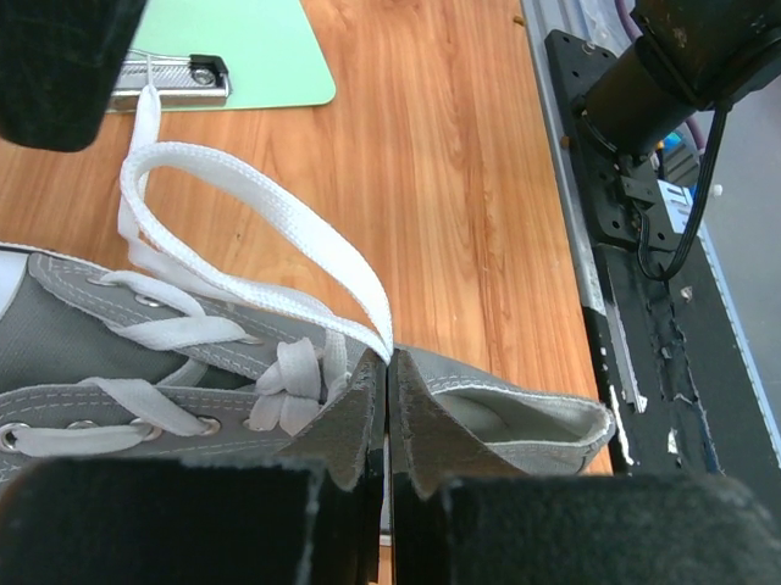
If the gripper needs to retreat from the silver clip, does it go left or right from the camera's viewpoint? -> Right
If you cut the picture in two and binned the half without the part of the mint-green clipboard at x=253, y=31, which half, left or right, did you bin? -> Right
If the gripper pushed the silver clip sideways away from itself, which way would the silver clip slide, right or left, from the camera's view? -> Left
